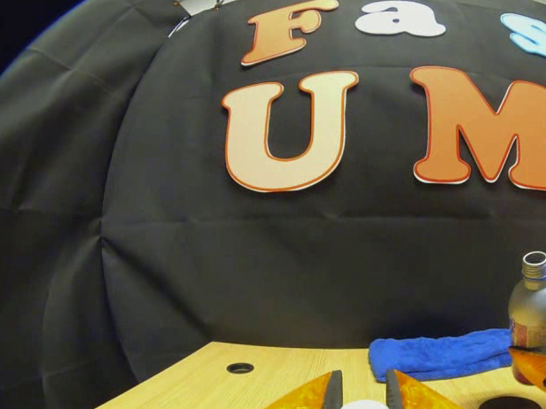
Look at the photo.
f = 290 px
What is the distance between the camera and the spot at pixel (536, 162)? 39.2 centimeters.
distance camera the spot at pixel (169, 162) It's 69.6 centimeters away.
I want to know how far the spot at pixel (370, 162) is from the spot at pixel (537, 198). About 37.3 centimeters apart.
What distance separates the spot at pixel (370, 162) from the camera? The spot at pixel (370, 162) sits about 55.1 centimeters away.
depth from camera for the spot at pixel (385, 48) Around 58.5 centimeters.
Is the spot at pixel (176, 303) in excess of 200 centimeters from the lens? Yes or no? no
